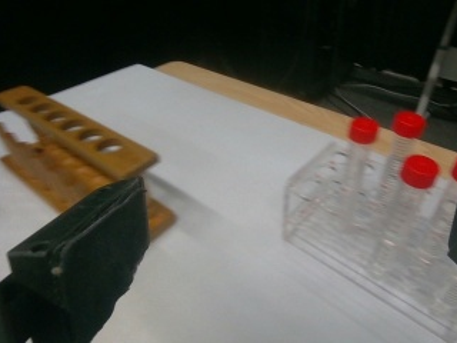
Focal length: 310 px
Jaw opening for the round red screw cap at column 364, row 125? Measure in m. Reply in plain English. 0.018 m, roughly.
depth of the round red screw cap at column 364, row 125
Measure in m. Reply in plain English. The round red screw cap at column 364, row 125 sits about 0.218 m away.
